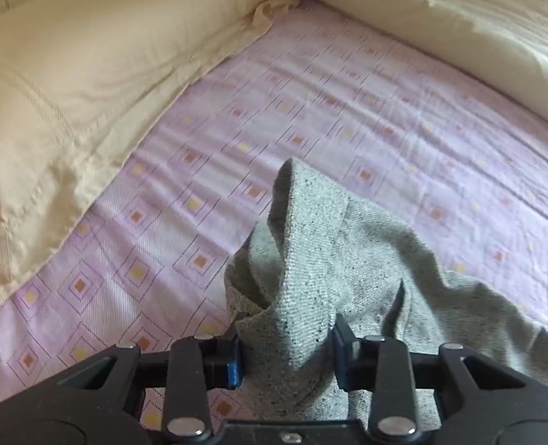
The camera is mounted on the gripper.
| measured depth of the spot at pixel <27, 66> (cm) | 28 |
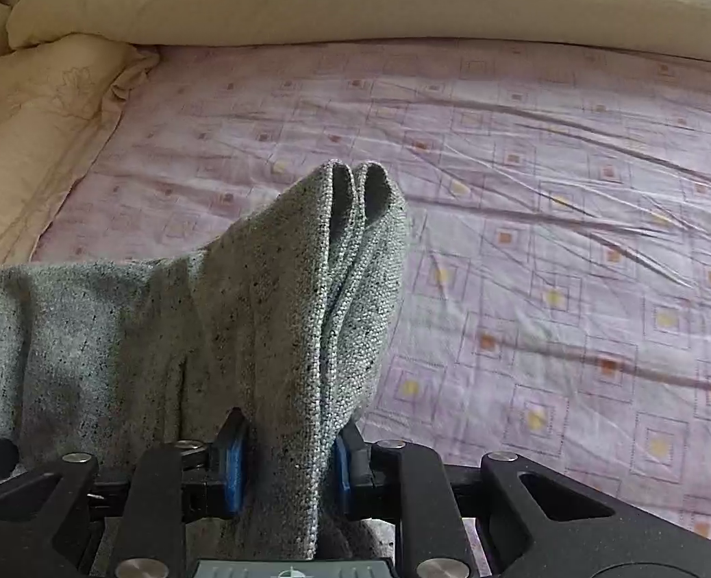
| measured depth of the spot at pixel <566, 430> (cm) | 28 |
